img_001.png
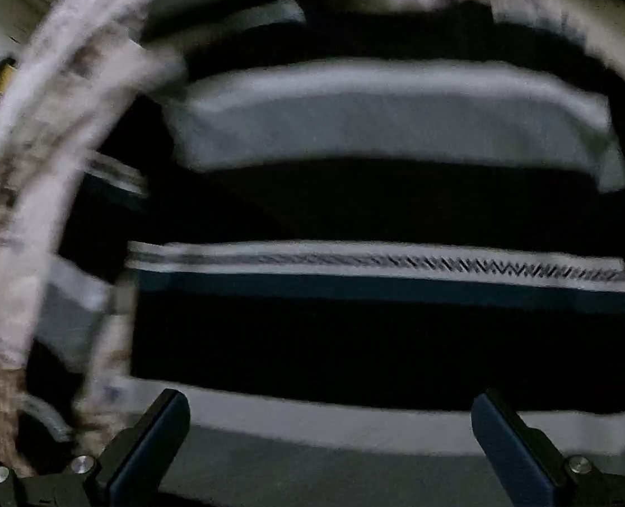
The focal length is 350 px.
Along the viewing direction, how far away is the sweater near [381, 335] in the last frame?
237 mm
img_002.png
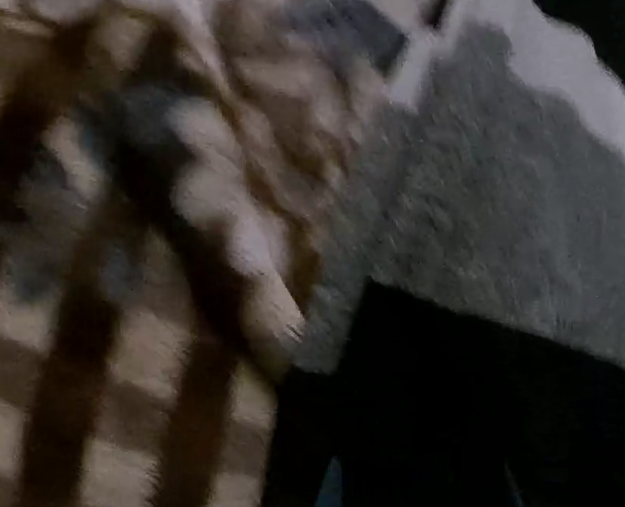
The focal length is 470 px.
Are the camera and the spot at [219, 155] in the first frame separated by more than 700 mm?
no
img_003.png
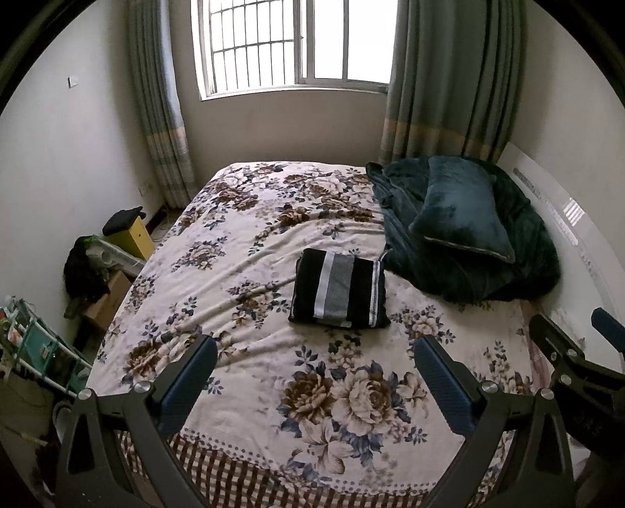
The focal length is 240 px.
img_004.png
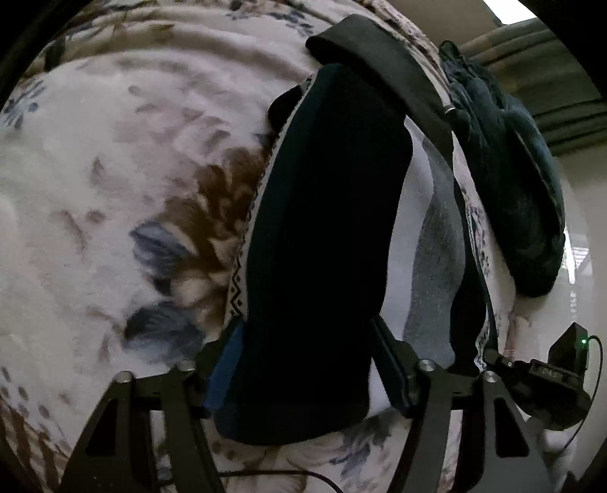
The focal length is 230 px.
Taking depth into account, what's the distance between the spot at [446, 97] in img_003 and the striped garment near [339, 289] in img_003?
1431 mm
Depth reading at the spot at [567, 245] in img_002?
130 mm
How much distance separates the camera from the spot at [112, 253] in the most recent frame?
98 mm
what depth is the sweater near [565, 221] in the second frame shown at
131 mm
